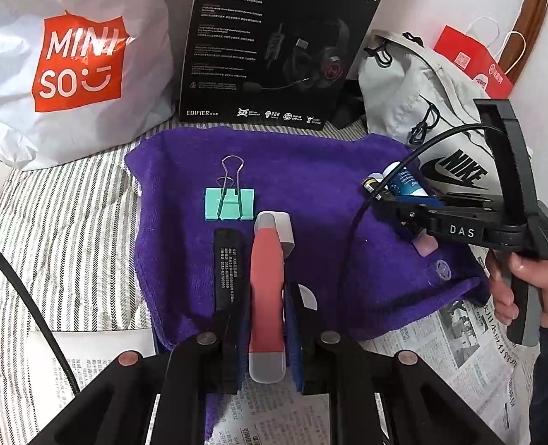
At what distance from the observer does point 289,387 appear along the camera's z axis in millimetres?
150

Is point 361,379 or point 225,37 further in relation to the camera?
point 225,37

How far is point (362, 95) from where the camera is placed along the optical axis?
1.185 ft

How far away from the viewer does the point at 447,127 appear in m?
0.286

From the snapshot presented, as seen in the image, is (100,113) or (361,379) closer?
(361,379)

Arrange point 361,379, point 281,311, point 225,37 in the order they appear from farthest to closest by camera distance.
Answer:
point 225,37 → point 281,311 → point 361,379

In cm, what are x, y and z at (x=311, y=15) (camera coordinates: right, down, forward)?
(4.4, -23.0, 21.0)

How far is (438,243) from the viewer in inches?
10.55

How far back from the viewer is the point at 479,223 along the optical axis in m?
0.132

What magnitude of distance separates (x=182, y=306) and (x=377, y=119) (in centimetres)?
36.7

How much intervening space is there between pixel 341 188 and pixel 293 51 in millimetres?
172

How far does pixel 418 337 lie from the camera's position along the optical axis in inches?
7.75

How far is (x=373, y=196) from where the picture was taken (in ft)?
0.844

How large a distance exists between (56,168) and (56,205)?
0.058m

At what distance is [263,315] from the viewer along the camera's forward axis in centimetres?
11.0

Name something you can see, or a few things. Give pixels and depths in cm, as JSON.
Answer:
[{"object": "striped sheet", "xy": [63, 235], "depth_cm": 16.3}]

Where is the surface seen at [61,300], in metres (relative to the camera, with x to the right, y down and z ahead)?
(-0.159, 0.059, 0.134)

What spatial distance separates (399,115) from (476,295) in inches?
10.28
